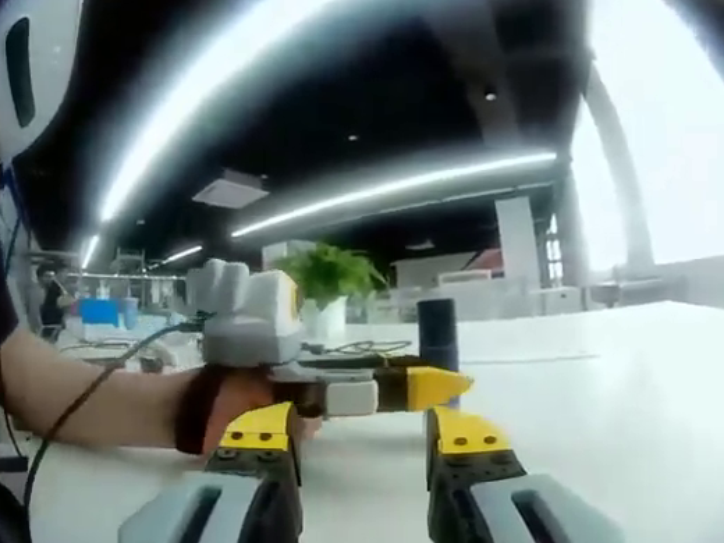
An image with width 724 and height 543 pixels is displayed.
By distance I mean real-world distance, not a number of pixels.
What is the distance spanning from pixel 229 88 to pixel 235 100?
0.184 metres

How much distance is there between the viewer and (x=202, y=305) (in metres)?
0.185

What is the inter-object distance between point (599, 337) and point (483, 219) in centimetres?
489.0

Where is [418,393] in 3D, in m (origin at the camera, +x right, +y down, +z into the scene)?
(0.036, 0.080, 0.180)

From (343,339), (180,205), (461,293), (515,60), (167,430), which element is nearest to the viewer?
(167,430)

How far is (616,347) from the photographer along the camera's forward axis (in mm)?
341

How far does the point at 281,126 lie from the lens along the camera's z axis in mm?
2743

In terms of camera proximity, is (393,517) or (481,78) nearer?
(393,517)

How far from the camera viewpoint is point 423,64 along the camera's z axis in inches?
78.62

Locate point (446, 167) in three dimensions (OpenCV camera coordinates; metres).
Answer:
(1.116, -1.387, 3.665)

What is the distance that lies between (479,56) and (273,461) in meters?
2.725

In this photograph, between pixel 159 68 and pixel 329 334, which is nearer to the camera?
pixel 329 334

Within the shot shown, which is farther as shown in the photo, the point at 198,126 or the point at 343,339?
the point at 198,126

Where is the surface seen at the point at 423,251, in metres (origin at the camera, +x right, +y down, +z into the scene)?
(1.082, -0.352, 5.085)

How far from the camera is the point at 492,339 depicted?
0.633 m

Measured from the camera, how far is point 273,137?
9.542ft

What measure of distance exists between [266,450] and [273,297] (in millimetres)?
130

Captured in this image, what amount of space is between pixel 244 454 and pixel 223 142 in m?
3.474

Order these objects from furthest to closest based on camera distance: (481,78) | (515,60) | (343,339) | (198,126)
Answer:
(198,126) → (481,78) → (515,60) → (343,339)

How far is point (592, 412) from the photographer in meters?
0.181

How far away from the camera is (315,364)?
0.226 m

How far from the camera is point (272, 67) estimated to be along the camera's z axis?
1.930m

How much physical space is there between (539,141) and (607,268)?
5.900 ft
